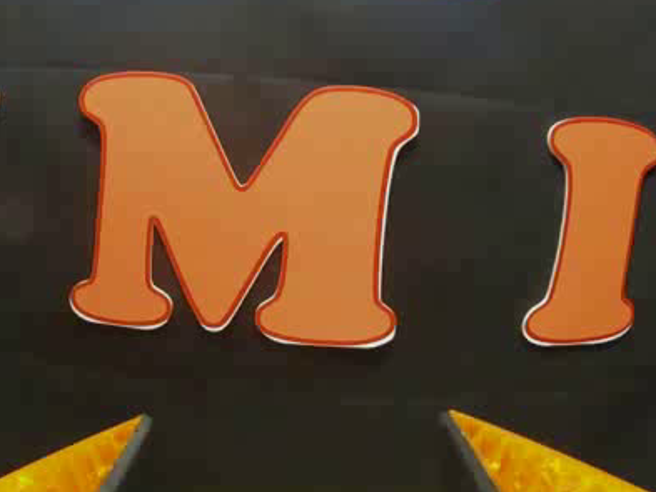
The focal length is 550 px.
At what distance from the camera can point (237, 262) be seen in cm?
54.7

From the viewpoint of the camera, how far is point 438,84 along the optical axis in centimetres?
56.1

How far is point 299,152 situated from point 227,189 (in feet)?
0.281

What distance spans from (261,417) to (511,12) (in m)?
0.619

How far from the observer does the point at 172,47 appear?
0.524 metres

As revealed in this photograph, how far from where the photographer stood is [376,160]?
0.554 meters

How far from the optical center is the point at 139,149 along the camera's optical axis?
51.8cm

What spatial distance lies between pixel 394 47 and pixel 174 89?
0.247 meters

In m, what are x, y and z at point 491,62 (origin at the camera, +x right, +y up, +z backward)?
(0.194, 0.236, -0.567)

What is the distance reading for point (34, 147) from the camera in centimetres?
50.9

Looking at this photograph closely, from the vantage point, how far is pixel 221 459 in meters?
0.592

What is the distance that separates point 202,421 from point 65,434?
0.583 ft

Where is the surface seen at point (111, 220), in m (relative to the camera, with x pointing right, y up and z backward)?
(-0.226, 0.026, -0.525)

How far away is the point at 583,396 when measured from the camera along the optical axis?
25.36 inches

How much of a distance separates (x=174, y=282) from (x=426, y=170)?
0.989 ft

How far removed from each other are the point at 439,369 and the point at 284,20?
18.97 inches

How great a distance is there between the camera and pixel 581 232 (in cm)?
60.5

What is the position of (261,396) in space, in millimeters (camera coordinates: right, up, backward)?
(-73, -194, -581)
